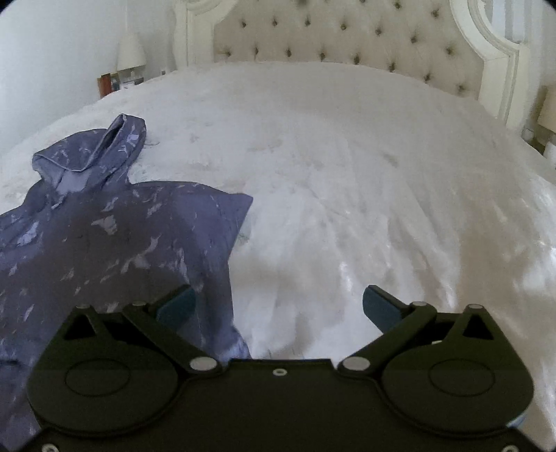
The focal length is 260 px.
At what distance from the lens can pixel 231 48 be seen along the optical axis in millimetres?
1024

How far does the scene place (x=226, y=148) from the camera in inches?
13.24

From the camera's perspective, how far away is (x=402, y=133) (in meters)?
0.39

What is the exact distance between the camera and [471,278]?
0.15 metres

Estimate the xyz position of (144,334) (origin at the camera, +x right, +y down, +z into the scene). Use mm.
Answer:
(-42, 31, 66)

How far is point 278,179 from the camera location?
0.28m

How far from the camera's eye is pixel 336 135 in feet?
1.22

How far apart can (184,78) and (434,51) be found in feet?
3.19

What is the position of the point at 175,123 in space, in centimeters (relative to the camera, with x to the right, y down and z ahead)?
(-20.1, -20.6, 42.8)

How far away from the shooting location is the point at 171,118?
1.498 ft

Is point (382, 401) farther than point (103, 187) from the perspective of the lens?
No

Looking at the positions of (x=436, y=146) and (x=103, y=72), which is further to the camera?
(x=103, y=72)

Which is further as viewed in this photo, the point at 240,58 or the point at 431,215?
the point at 240,58

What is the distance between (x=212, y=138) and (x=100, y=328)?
1.164 feet

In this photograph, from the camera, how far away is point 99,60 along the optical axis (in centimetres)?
100.1

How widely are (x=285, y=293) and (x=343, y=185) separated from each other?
0.14 meters

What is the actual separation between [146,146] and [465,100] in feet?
3.21

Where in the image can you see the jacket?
[115, 243]
